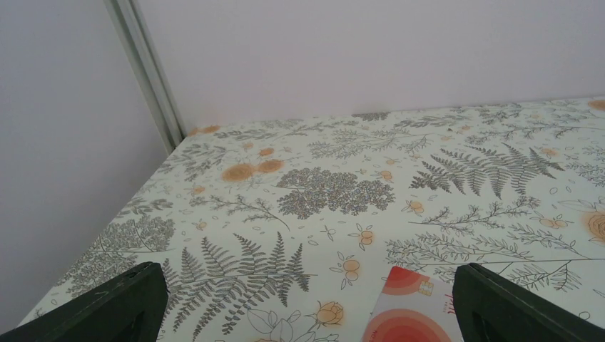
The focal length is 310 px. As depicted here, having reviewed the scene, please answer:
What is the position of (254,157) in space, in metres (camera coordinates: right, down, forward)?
(-0.066, -0.016, 0.414)

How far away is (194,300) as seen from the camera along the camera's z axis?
23.8 cm

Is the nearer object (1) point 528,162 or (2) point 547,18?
(1) point 528,162

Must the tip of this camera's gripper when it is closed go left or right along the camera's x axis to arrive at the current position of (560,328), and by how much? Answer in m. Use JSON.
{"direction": "right", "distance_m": 0.046}

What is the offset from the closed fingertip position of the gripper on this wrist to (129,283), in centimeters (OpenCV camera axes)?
(-4.6, -0.5, -1.7)

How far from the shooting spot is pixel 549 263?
0.737 feet

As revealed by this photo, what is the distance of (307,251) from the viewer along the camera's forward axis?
0.265 meters

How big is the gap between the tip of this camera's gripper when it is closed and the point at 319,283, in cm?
15.1

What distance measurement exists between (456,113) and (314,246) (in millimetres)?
312

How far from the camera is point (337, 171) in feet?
1.183

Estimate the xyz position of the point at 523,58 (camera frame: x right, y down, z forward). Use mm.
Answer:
(301, -153, 419)

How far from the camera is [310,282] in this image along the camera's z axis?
0.783 feet

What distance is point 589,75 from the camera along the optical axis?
0.423 m

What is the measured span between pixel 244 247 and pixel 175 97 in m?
0.324

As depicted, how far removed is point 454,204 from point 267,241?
178mm

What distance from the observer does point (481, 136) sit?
0.384m

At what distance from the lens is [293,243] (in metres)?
0.276

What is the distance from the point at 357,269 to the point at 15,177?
302 mm

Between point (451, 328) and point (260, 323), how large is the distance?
0.127m

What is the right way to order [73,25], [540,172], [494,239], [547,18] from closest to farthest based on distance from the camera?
[494,239]
[540,172]
[73,25]
[547,18]

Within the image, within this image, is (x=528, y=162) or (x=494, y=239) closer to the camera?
(x=494, y=239)

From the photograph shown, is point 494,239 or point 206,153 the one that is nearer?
point 494,239

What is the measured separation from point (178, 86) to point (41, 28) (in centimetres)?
19.5

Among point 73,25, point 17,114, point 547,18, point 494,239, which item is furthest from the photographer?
point 547,18

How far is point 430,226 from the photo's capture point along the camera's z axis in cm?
27.0

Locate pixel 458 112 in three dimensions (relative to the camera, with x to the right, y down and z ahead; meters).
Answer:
(0.225, -0.083, 0.446)

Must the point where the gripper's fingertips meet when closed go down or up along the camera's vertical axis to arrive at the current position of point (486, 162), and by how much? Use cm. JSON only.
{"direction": "up", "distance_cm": 4.2}
